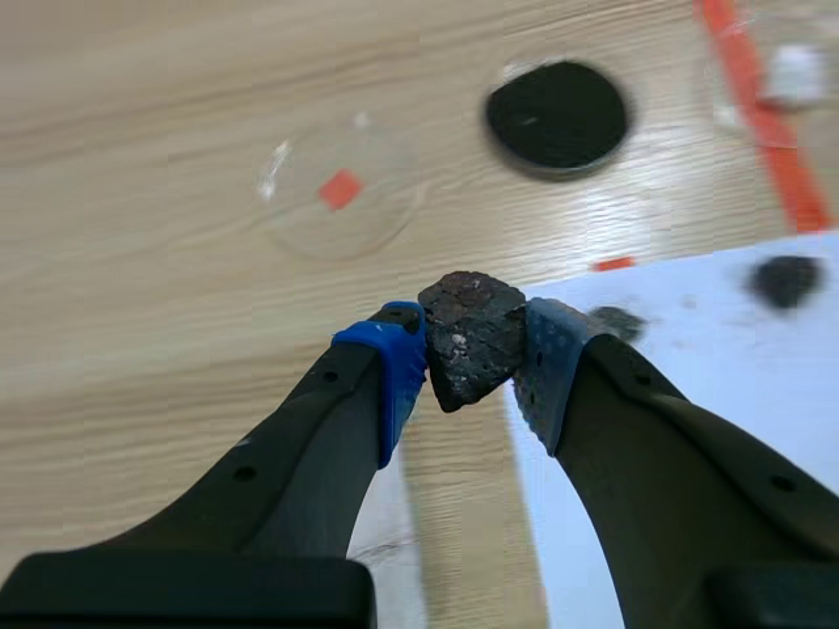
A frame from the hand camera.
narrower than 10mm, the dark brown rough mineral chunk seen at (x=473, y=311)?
No

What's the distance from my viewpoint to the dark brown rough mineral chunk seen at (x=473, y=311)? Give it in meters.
0.126

